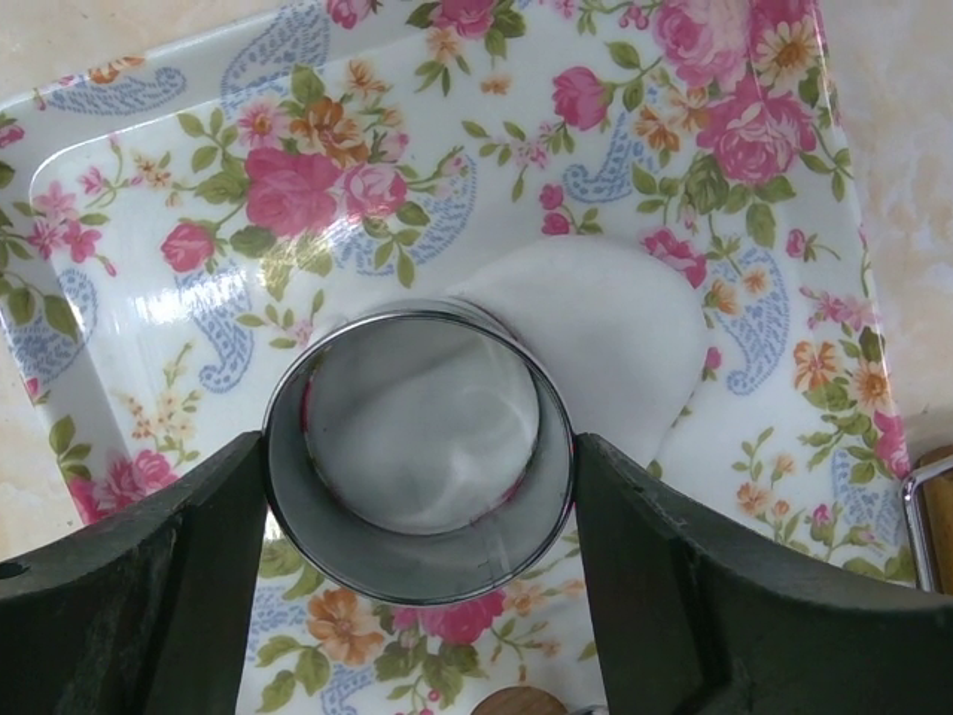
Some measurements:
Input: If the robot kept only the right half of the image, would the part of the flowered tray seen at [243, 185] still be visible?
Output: No.
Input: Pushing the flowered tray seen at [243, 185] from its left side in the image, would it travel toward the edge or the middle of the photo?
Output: The middle.
